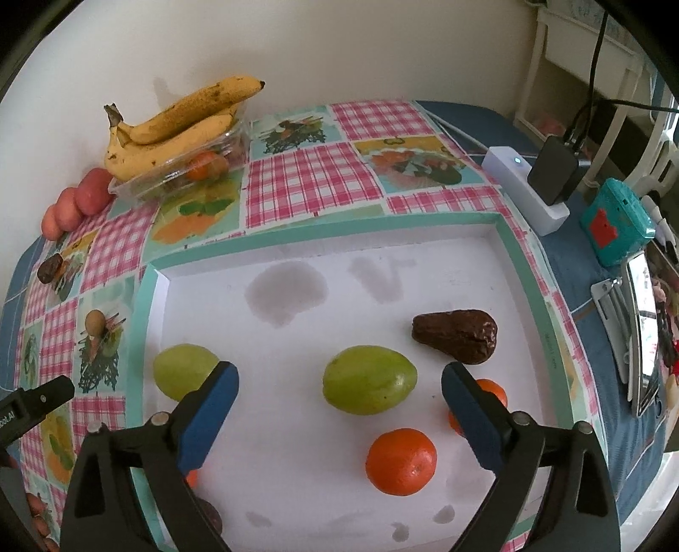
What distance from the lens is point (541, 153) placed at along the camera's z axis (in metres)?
0.167

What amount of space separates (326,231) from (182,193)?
206 millimetres

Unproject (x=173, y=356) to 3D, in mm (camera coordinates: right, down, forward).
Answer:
(-99, 39, 130)

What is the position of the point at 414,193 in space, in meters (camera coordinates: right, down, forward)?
(0.069, -0.089, 0.217)

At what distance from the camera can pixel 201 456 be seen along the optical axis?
6.6cm

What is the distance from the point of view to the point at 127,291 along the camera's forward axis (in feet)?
0.649

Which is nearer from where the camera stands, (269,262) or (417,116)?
(269,262)

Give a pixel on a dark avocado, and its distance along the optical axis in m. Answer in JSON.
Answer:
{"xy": [456, 336], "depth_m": 0.138}

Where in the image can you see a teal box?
(615,221)

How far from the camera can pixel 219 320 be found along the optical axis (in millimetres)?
177

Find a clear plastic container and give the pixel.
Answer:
[187, 172]

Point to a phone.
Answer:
(643, 336)

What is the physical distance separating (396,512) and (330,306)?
14.7 cm

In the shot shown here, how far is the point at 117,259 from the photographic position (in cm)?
21.5

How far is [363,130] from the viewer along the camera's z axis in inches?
11.41

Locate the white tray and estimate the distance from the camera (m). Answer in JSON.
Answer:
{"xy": [524, 272], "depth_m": 0.157}

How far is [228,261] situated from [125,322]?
0.128 metres

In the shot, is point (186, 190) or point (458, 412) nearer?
point (458, 412)

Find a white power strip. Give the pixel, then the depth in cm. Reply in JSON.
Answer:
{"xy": [524, 191], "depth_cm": 20.4}

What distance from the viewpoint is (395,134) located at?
28.3 cm

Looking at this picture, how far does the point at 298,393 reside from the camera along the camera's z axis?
6.04 inches

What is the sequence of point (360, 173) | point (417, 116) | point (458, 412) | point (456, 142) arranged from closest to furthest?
point (458, 412), point (360, 173), point (456, 142), point (417, 116)

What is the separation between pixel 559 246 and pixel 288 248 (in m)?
0.271
